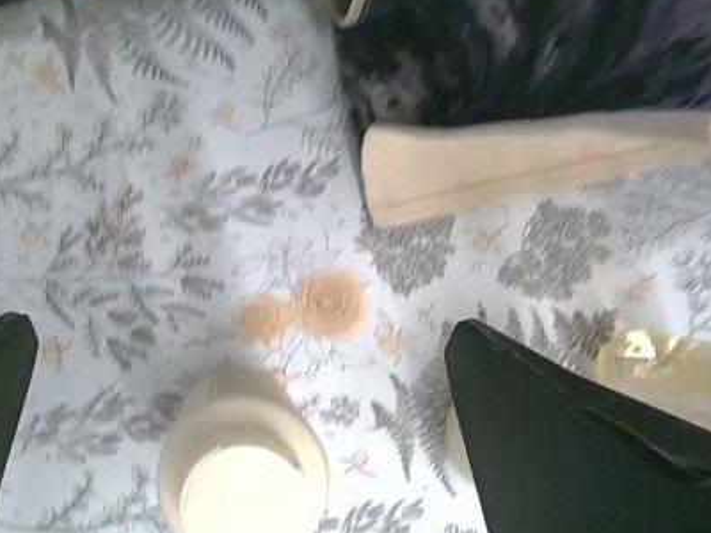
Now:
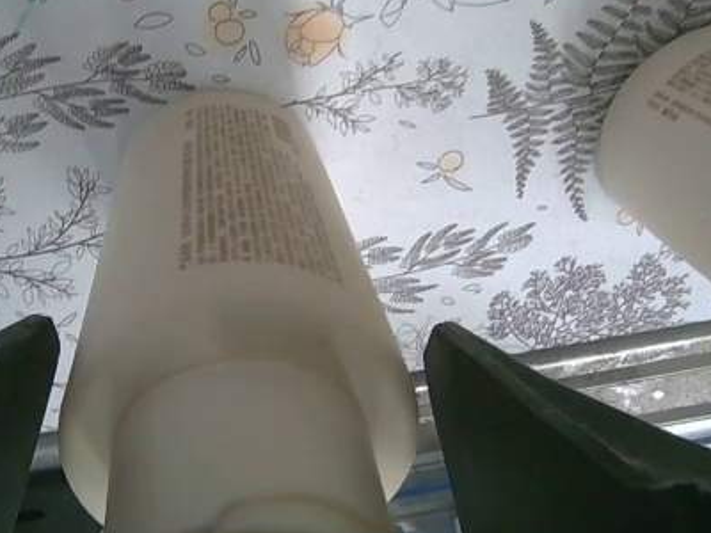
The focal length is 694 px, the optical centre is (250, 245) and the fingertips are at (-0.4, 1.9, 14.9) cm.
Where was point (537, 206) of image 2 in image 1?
[422, 487]
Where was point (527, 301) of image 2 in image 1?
out of view
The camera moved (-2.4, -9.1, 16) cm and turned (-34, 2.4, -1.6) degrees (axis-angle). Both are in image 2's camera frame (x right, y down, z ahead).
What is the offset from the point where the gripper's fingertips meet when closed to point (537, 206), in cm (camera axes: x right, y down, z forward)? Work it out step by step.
Match in image 1: (422, 487)
Lens distortion: small
Without the rotation = (422, 487) rotated by (34, -2.4, 1.6) degrees = (386, 66)
Disparity in x = 386 − 537 = -151 px
Pixels from centre = 386 − 250 = 136 px
Depth = (focal length × move right − pixels from centre × move ahead) ÷ disparity = (694 × (-2.4) − 136 × 16) ÷ (-151) = (-1665.6 − 2176) ÷ (-151) = -3841.6 ÷ (-151) = 25.4 cm
Right of the camera = (x − centre x) × depth ÷ focal length = (537 − 250) × 25.4 ÷ 694 = 10.5 cm
Down from the camera = (y − centre y) × depth ÷ focal length = (206 − 245) × 25.4 ÷ 694 = -1.4 cm
From the fingertips = (right, down, depth) − fingertips = (10.5, -1.4, 25.4) − (-0.4, 1.9, 14.9) = (10.9, -3.3, 10.5) cm
If I closed now, would that point be between the fingertips? no
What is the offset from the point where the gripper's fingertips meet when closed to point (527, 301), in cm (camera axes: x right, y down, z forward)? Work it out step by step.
Match in image 1: out of view, so can't triangulate
Estimated depth ≈ 26.8 cm
Right of the camera = (x − centre x) × depth ÷ focal length = (527 − 250) × 26.8 ÷ 694 = 10.7 cm
Down from the camera = (y − centre y) × depth ÷ focal length = (301 − 245) × 26.8 ÷ 694 = 2.2 cm
From the fingertips = (right, down, depth) − fingertips = (10.7, 2.2, 26.8) − (-0.4, 1.9, 14.9) = (11.1, 0.3, 11.9) cm
If I closed now, would that point be between the fingertips? no
